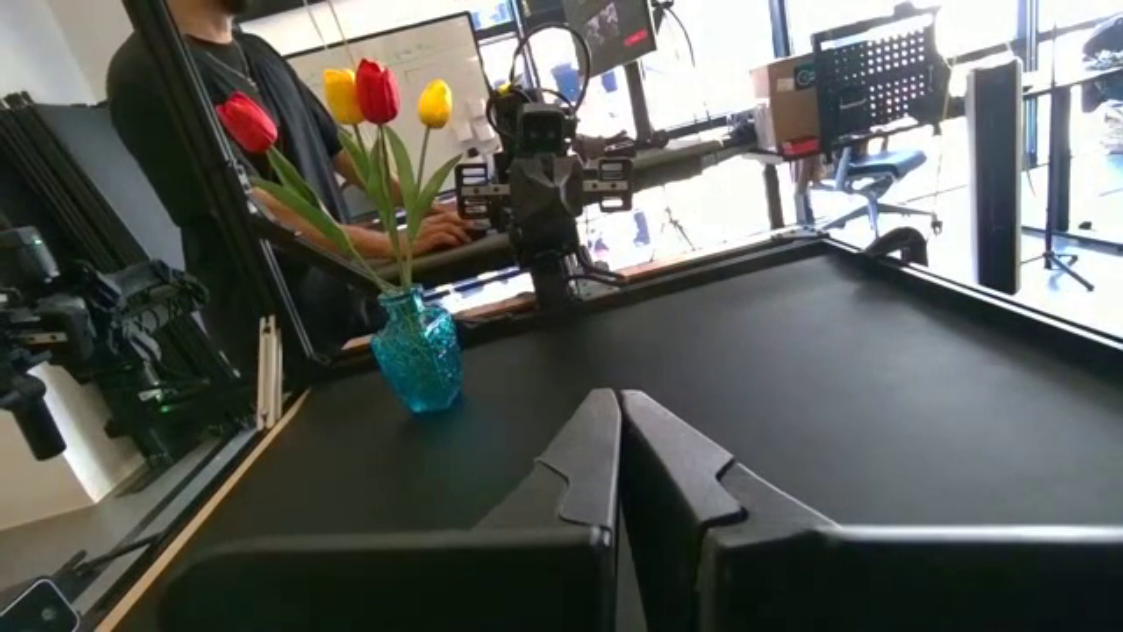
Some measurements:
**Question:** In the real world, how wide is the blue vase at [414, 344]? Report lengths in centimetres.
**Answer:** 8.0 cm

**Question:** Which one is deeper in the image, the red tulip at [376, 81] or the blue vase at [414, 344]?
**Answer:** the blue vase

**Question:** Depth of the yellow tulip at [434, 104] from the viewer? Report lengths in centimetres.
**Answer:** 57.3 cm

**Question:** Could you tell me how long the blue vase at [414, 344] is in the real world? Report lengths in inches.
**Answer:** 5.0 in

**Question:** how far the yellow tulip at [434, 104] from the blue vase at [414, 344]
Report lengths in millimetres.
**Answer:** 243 mm

